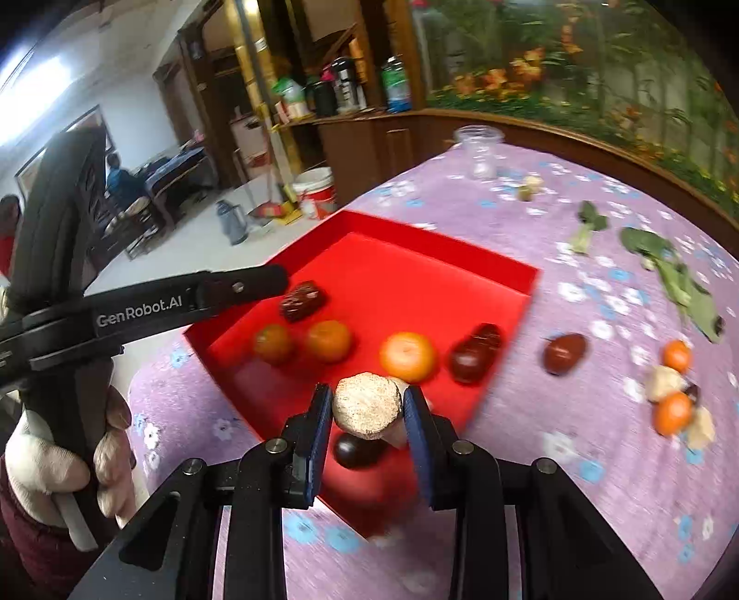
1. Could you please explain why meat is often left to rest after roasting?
Resting lets the juices settle back through the meat so it stays moist when carved.
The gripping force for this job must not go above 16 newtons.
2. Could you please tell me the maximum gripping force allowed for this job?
The maximum gripping force allowed is 16 newtons.
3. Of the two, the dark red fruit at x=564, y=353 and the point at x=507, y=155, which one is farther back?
From the camera's viewpoint, the farther of the dark red fruit at x=564, y=353 and the point at x=507, y=155 is the point at x=507, y=155.
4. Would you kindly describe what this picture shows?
A gripper holds a pale, roundish item above a red tray with orange and dark red fruit, on a table with a purple floral cloth.
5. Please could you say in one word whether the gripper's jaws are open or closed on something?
Closed
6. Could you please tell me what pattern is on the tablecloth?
Blue and white flowers
